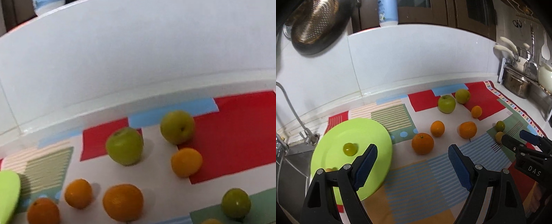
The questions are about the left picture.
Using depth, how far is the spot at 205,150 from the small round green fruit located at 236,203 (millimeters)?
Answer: Around 117 mm
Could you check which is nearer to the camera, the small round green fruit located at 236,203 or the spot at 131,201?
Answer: The small round green fruit located at 236,203
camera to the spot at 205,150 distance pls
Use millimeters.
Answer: Around 273 mm
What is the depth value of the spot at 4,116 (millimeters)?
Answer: Around 398 mm
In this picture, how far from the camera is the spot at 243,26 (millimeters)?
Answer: Around 353 mm
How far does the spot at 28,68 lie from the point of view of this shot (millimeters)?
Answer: Around 367 mm
